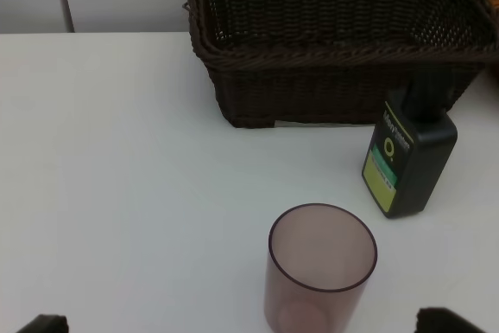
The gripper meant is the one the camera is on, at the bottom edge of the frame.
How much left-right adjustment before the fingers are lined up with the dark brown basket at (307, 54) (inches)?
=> right 2.7 in
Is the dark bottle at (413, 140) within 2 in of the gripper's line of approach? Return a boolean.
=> false
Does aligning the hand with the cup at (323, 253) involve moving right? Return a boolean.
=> true
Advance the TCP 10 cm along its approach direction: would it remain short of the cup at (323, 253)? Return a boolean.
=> true
